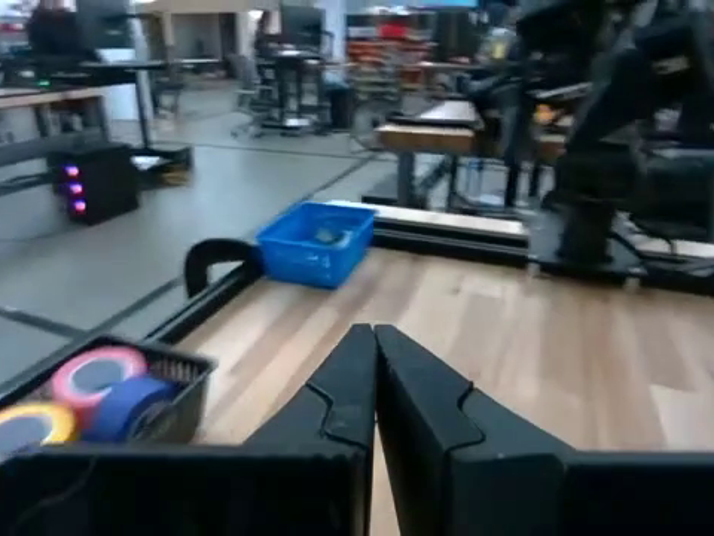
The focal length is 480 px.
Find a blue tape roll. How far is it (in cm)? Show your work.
Position in the image: (133, 407)
Edges: (107, 395), (147, 426)
Size in the image = sqrt((147 - 107)^2 + (426 - 395)^2) = 51 px
Physical size ≈ 3.3 cm
Distance from the camera = focal length * physical size / size in the image = 480 * 3.3 / 51 = 31.1 cm
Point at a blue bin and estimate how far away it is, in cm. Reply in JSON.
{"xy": [304, 261], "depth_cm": 55.6}
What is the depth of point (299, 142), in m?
5.47
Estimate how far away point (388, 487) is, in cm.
31.4
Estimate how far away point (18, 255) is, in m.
2.88
